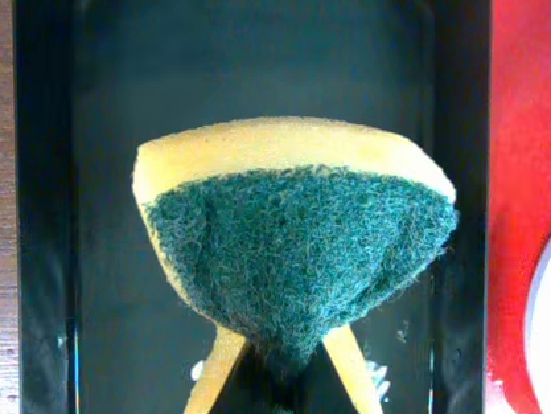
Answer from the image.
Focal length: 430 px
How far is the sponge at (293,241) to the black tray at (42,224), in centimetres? Close to 14.6 cm.
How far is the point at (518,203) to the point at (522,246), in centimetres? Close to 2.3 cm.
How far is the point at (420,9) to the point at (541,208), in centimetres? Close to 11.9 cm.
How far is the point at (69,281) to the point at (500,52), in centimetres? Close to 24.0 cm.
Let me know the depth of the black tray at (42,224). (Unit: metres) It's 0.178 m away.
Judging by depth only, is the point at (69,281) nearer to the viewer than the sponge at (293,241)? no
